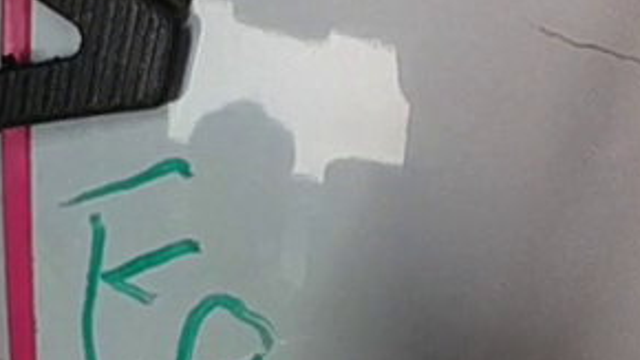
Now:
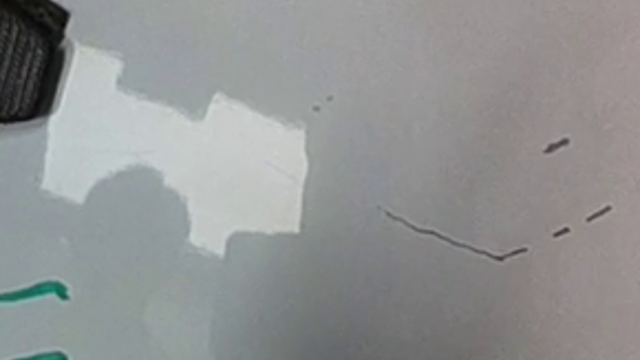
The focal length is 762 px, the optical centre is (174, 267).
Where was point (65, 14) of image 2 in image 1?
moved
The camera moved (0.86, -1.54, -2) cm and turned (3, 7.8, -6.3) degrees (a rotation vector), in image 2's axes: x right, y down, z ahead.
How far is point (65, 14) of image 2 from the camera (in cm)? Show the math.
In image 1: it moved, so can't triangulate
Depth by eye ~ 12.4 cm
